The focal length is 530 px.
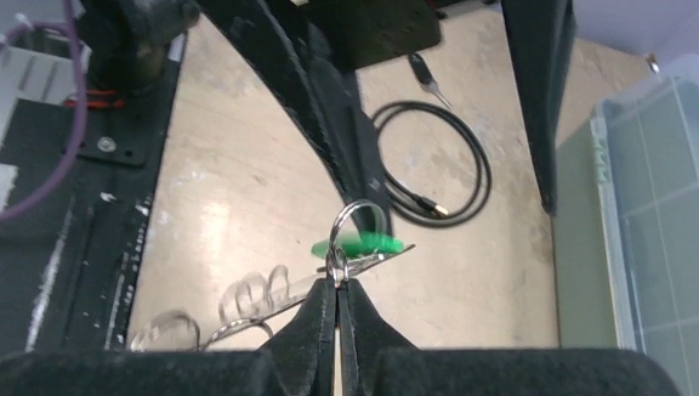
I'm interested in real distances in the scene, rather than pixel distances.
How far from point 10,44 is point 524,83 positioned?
499 millimetres

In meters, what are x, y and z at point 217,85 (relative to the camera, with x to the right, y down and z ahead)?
(-0.138, -0.118, 0.547)

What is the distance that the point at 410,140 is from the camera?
60.7cm

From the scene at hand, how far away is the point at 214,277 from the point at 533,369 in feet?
1.481

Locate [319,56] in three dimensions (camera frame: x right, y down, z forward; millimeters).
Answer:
(-11, -50, 183)

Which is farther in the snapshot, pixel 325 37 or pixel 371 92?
pixel 371 92

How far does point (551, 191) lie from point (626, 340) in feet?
1.141

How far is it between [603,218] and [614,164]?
0.207 ft

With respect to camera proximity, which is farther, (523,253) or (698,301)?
(523,253)

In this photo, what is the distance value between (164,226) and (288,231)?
11.3 cm

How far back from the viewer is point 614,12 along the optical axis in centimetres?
80.6

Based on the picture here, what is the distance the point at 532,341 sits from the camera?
0.548 m

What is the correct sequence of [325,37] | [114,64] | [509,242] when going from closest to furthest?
[325,37], [114,64], [509,242]

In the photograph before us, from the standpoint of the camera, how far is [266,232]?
1.628ft

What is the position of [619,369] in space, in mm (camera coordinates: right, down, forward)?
(17, 11, 33)

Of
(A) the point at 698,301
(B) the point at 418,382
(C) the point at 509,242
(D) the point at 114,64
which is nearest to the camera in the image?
(B) the point at 418,382

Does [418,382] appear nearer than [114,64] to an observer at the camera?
Yes

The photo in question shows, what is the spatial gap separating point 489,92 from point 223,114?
352 mm

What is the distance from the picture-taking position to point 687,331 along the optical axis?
41.4 cm

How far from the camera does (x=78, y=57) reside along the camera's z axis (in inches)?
16.12

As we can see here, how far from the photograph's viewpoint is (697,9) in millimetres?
804

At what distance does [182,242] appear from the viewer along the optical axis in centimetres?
46.5

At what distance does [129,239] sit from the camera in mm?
448
